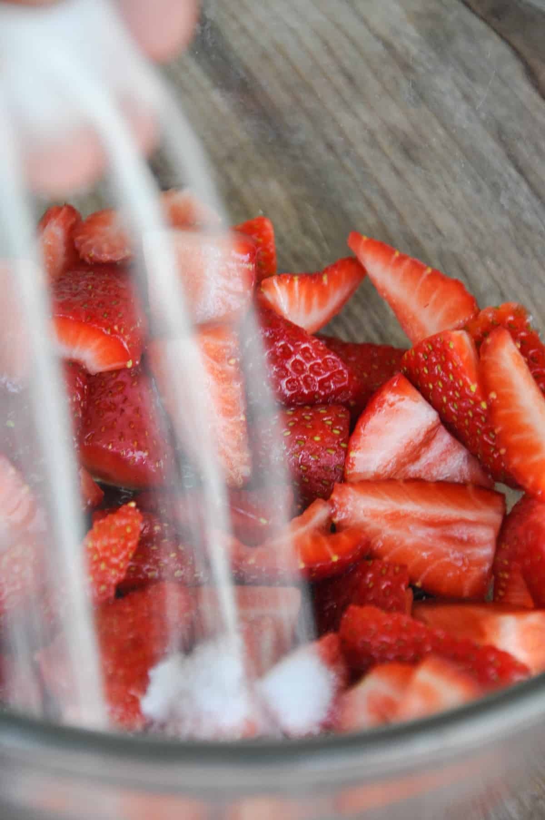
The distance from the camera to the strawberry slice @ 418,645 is 0.20 m.
